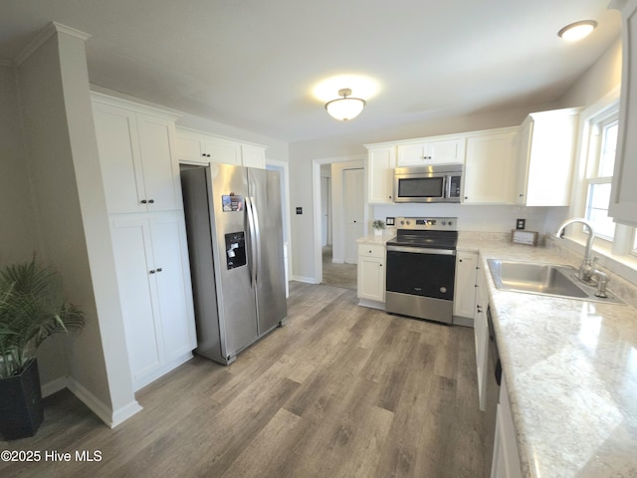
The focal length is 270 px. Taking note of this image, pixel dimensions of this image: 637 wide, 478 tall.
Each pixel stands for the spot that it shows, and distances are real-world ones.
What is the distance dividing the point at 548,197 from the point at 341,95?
2.07 meters

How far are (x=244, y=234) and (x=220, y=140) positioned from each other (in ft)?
3.72

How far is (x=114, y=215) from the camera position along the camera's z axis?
6.19 ft

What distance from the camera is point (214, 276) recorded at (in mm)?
2324

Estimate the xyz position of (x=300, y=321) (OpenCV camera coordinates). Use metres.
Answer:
(-0.22, 0.99, 3.20)

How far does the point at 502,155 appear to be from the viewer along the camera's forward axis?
284cm

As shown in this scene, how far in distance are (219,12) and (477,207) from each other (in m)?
3.16

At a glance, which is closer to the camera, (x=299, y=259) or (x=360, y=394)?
(x=360, y=394)

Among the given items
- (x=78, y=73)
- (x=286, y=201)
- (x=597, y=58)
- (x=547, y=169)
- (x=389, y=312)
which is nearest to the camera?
(x=78, y=73)

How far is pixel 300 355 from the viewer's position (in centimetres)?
251

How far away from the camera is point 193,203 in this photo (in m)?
2.32

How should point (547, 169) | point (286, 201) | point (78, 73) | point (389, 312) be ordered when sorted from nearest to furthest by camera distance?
point (78, 73) → point (547, 169) → point (389, 312) → point (286, 201)

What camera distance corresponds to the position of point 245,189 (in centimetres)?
246

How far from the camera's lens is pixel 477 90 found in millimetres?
2422

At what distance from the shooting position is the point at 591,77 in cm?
203

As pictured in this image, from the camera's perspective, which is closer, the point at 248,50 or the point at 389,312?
the point at 248,50

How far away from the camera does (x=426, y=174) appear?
123 inches

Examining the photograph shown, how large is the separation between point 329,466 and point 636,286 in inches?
71.6

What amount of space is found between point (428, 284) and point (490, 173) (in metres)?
1.38

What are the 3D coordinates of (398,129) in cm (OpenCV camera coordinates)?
(107, -146, 356)

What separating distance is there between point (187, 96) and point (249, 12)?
1.35 metres

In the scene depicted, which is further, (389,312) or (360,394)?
(389,312)

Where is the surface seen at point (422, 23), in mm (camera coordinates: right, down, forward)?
(583, -1207, 1492)
